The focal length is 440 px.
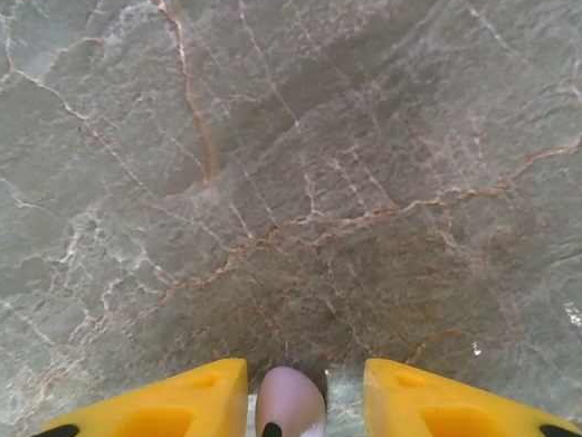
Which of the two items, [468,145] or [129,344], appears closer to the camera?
[468,145]

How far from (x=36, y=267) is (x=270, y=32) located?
70 mm

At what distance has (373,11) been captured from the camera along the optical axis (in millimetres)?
73

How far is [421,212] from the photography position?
81mm

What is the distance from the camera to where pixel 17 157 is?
0.293 feet

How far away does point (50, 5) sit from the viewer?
0.080 m

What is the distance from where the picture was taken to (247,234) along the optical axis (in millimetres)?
87

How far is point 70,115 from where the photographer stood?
0.280 ft

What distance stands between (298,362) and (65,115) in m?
0.069

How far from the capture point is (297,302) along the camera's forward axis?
9.0 centimetres

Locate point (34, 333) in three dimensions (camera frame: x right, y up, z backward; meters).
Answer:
(-0.058, -0.026, -0.101)

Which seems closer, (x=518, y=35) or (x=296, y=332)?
(x=518, y=35)

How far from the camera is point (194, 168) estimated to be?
85mm

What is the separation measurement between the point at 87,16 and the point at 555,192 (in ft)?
0.299

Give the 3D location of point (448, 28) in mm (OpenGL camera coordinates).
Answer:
(27, 32, -72)

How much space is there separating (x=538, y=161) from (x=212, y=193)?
2.39 inches
